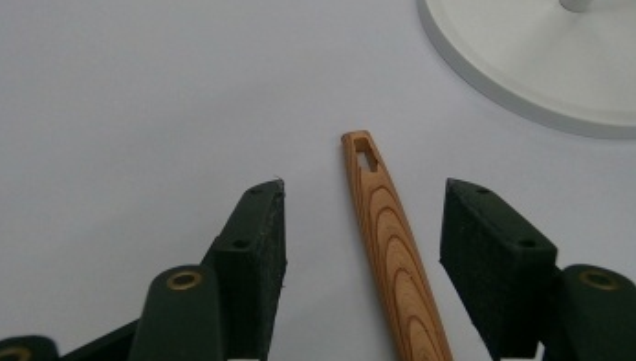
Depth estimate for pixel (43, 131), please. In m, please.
0.208
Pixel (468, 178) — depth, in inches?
8.2
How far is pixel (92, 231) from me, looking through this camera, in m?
0.183
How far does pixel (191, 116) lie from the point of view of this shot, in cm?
21.7
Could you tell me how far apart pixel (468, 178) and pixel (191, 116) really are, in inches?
6.0
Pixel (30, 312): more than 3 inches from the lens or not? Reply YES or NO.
YES.
